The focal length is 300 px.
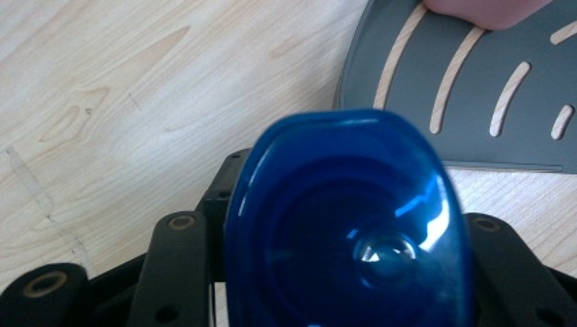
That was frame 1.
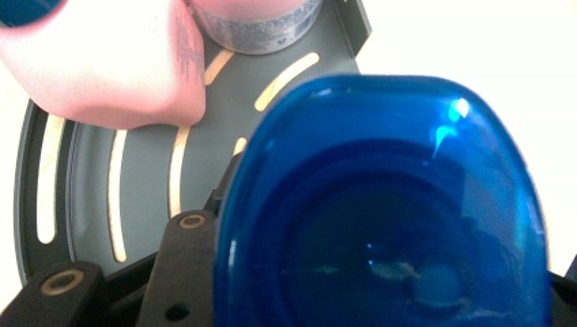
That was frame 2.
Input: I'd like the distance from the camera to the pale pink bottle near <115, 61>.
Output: 10.9 cm.
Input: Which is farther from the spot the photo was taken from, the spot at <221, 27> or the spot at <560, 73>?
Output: The spot at <560, 73>.
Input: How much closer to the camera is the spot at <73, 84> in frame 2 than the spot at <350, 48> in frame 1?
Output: 8.9 cm.
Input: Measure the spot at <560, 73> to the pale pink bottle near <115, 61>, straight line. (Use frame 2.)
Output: 27.8 cm.
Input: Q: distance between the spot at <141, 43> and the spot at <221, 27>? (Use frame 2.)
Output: 6.6 cm.
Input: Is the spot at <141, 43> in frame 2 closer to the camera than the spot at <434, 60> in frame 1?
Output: Yes.
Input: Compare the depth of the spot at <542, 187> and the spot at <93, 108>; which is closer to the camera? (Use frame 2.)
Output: The spot at <93, 108>.
